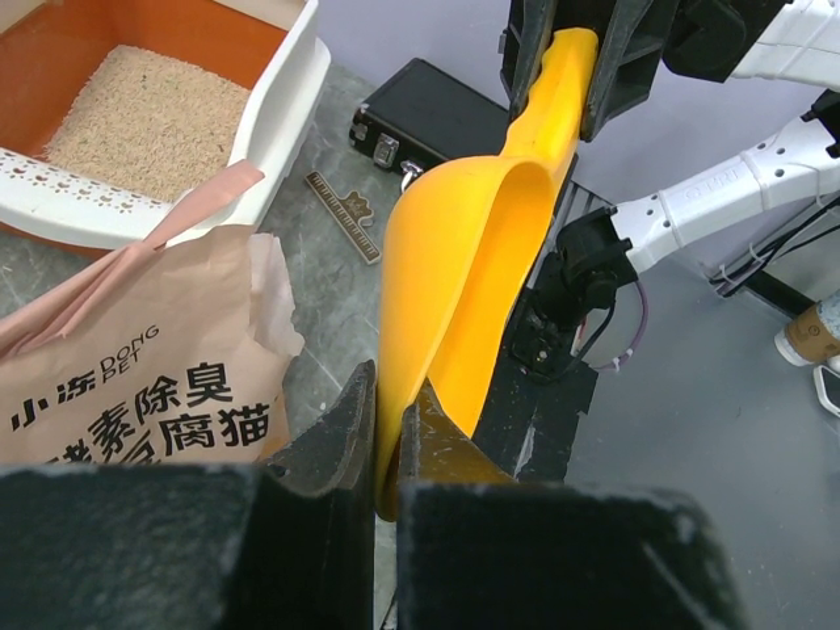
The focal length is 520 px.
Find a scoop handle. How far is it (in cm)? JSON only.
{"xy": [544, 134], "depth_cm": 18.2}
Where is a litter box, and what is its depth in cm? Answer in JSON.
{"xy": [260, 45], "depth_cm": 62.3}
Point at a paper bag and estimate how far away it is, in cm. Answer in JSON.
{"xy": [152, 357], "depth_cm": 24.0}
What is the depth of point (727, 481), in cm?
60.7
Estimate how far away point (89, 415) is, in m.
0.221
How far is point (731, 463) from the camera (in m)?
0.624
